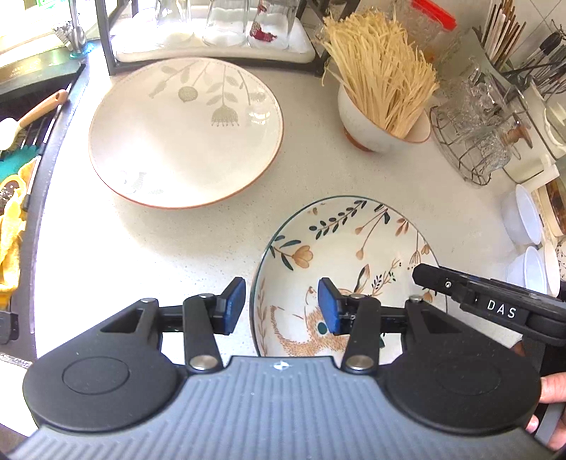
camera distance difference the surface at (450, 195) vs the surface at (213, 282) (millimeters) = 121
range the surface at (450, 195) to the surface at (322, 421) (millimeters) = 376
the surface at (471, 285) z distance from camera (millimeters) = 155
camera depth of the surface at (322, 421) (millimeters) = 41
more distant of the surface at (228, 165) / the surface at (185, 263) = surface at (228, 165)
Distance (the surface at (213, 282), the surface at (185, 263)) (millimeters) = 28
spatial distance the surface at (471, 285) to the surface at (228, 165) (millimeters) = 231
